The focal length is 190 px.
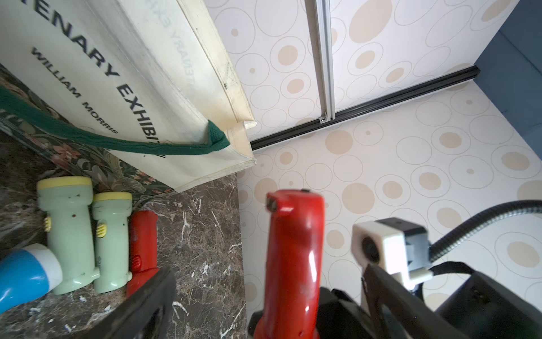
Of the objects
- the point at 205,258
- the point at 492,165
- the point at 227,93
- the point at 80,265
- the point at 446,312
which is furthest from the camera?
the point at 492,165

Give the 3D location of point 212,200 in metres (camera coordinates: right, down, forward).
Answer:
(-0.166, 0.085, 0.565)

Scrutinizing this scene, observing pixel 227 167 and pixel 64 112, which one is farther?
pixel 227 167

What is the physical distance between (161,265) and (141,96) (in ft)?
0.995

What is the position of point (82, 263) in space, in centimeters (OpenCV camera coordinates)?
(-21.4, 10.1, 21.7)

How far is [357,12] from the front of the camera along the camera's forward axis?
47.8 cm

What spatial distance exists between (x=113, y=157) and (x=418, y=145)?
844mm

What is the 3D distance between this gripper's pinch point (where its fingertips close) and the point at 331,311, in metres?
0.100

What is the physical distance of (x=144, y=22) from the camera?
0.258 m

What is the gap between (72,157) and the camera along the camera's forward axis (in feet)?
0.844

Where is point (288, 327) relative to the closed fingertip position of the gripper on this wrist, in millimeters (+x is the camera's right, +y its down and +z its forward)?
(12, 38, 18)

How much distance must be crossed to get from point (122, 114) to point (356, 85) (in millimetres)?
711

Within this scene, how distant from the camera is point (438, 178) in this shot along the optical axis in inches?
24.23

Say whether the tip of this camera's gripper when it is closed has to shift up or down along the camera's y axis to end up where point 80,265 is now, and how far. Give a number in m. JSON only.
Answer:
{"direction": "down", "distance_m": 0.052}

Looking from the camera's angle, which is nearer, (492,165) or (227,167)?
(227,167)

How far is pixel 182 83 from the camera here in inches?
12.35

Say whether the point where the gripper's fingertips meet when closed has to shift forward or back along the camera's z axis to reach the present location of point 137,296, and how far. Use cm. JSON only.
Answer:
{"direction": "back", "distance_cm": 2.2}

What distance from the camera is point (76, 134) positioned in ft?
0.566

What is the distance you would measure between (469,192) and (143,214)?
86.1 cm

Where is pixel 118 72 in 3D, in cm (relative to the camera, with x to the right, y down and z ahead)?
(-12.5, -7.6, 15.8)

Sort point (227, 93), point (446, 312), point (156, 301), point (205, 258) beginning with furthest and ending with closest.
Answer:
point (205, 258) > point (227, 93) > point (446, 312) > point (156, 301)

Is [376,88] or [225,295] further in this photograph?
[376,88]

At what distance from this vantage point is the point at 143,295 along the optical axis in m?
0.074

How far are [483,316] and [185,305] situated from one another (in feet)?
1.422

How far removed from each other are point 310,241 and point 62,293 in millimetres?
282

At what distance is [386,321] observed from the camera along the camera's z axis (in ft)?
0.265

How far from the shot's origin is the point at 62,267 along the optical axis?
205mm
